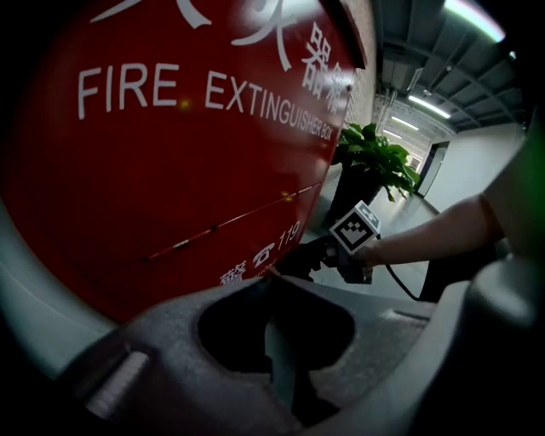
> By how much does the camera's distance to the potted plant at (375, 162) exceed its distance to the surface at (263, 266)? Give it in cm. No need to be exact. Reply in plain English.
By about 22 cm.
> Tell me the distance from the viewpoint to the surface at (165, 262). Give it in cm. No need to be exact. Reply in plain English.
Close to 7 cm.
> what's the real distance the surface at (239, 200) to the potted plant at (375, 162)
Give it in cm. No need to be exact. Reply in plain English.
Roughly 63 cm.
